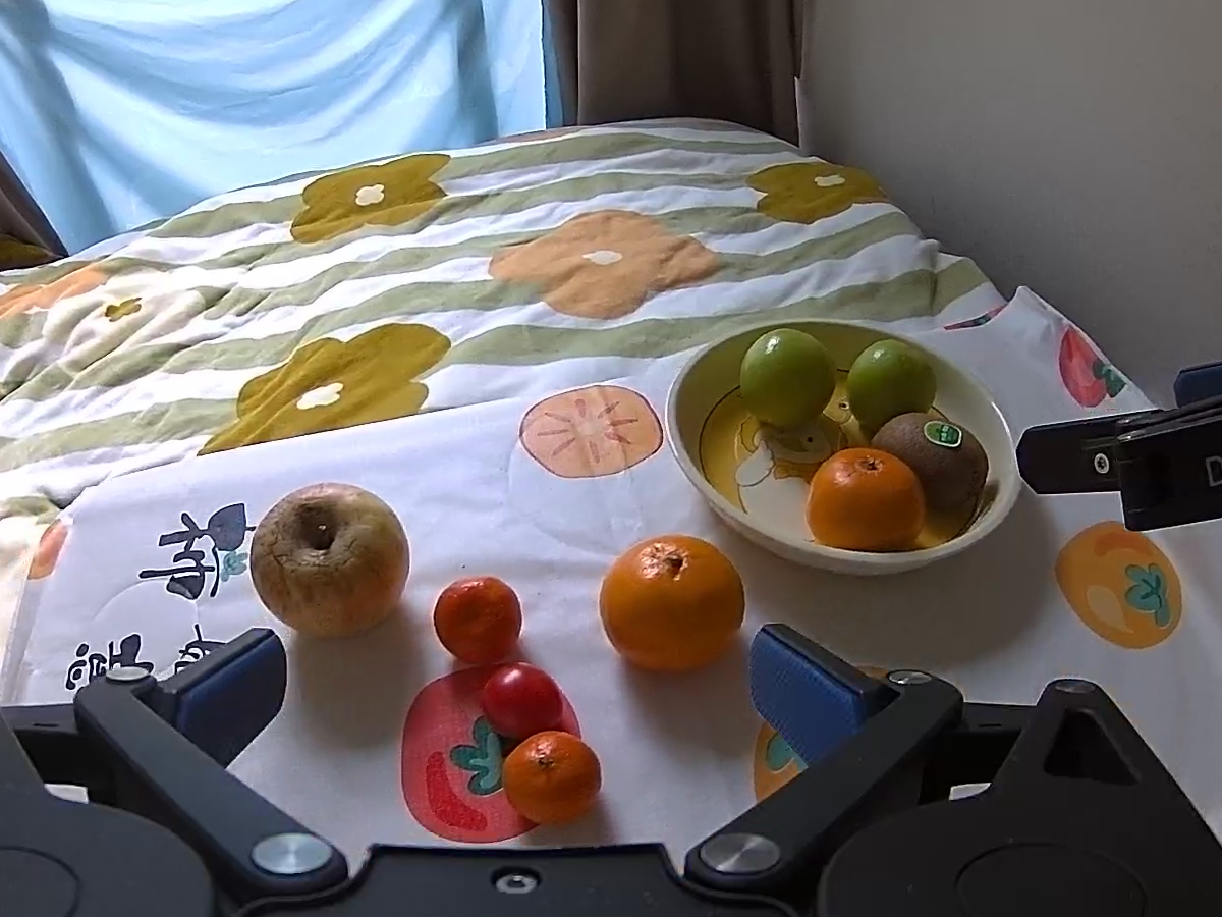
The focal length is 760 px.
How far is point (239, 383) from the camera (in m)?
0.88
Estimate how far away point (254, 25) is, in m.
1.33
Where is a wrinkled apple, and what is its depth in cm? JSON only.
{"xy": [328, 549], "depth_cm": 32.4}
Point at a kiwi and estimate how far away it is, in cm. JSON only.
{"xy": [945, 457], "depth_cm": 33.6}
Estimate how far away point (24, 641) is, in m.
0.36
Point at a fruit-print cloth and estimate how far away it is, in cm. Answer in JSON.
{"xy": [1126, 613], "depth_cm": 29.2}
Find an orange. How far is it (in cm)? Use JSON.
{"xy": [673, 600], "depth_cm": 29.5}
